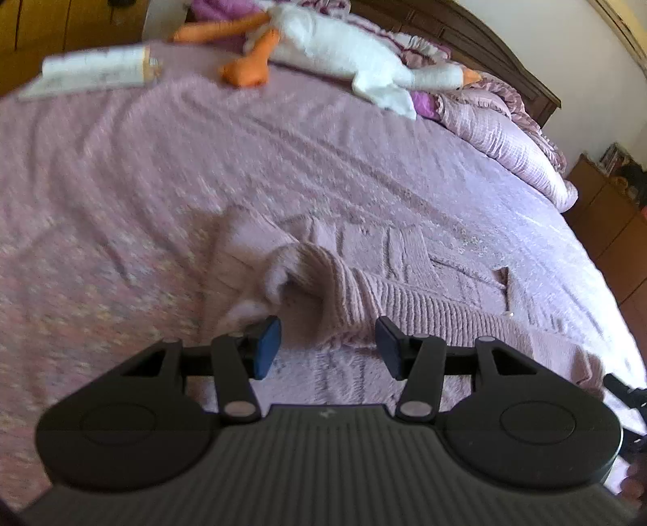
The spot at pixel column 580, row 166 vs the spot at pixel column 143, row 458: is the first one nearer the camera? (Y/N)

N

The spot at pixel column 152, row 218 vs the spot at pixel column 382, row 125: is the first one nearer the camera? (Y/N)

Y

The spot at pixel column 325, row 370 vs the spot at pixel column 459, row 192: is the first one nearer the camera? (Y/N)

Y

